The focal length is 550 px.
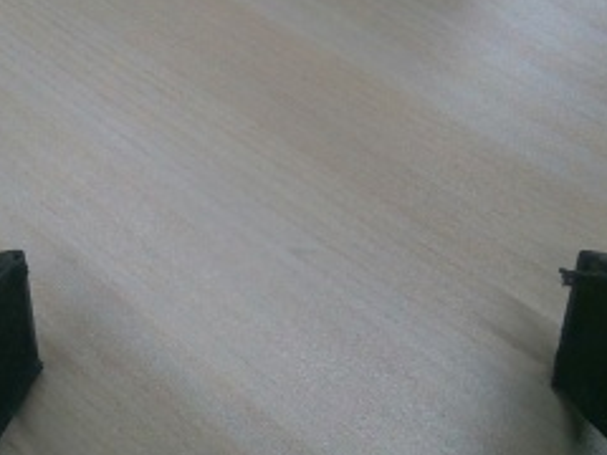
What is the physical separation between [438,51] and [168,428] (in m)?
0.106

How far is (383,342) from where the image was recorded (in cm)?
10.3

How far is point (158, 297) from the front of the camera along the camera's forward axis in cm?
10.2

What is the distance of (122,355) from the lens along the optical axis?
0.096m

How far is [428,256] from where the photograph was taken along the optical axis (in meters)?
0.112

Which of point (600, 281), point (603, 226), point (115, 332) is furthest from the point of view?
point (603, 226)

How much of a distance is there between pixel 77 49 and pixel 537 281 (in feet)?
0.375

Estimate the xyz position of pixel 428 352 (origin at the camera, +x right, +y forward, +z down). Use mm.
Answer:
(22, 103, 23)

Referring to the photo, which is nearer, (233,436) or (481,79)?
(233,436)

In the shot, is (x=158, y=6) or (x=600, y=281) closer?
(x=600, y=281)

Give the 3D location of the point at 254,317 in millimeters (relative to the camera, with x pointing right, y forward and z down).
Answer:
(-9, 102, 17)

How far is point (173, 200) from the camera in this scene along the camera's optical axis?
11.2 centimetres

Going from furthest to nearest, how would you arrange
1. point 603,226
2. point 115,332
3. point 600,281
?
point 603,226, point 115,332, point 600,281

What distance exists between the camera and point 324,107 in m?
0.126

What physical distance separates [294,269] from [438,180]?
3.7cm

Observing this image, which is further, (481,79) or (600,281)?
(481,79)

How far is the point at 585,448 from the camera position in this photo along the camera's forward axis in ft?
0.322

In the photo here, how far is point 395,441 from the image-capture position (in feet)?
0.312

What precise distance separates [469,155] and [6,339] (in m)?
0.098

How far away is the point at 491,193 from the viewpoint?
12.0 cm

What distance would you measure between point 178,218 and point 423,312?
51 mm

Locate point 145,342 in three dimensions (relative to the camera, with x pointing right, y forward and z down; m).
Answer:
(-0.029, 0.098, 0.021)

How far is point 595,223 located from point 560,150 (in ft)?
0.060
